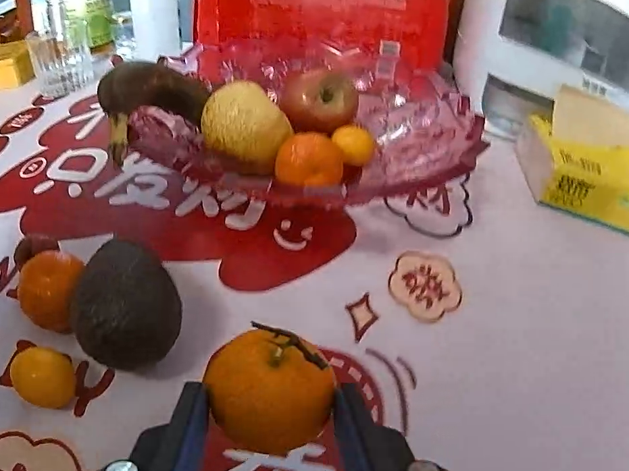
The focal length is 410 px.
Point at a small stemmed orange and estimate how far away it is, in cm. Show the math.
Pixel: (269, 391)
Endpoints: (233, 338), (308, 442)
Span in the image = sqrt((308 - 233)^2 + (442 - 338)^2) = 128 px
Physical span: about 3.7 cm
Distance from the camera = focal length * physical span / span in the image = 410 * 3.7 / 128 = 11.9 cm
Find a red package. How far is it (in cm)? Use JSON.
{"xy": [323, 3], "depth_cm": 34.9}
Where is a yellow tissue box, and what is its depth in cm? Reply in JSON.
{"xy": [593, 172], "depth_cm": 27.1}
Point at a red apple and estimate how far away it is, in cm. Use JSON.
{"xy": [321, 97], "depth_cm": 30.6}
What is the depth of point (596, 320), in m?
0.23
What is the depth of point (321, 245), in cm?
26.8
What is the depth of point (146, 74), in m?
0.24
